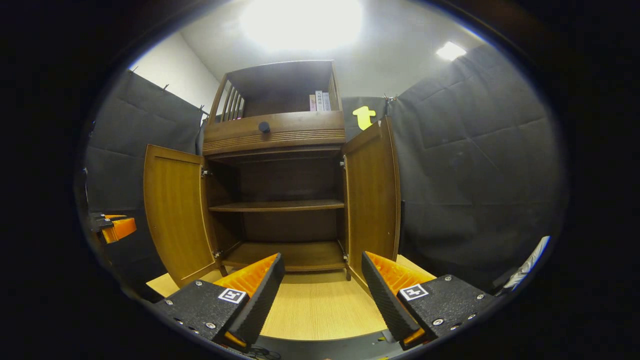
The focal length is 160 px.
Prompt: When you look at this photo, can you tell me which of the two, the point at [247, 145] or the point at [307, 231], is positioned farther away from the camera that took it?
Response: The point at [307, 231].

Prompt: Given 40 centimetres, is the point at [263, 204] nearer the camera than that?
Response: No.

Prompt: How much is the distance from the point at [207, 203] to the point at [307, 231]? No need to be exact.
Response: 56 centimetres.

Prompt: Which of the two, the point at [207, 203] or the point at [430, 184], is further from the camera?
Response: The point at [430, 184].

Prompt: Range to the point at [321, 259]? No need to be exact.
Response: 62 centimetres.

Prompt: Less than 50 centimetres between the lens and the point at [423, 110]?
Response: No.

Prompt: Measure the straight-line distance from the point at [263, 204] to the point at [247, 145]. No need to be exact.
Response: 27 centimetres.

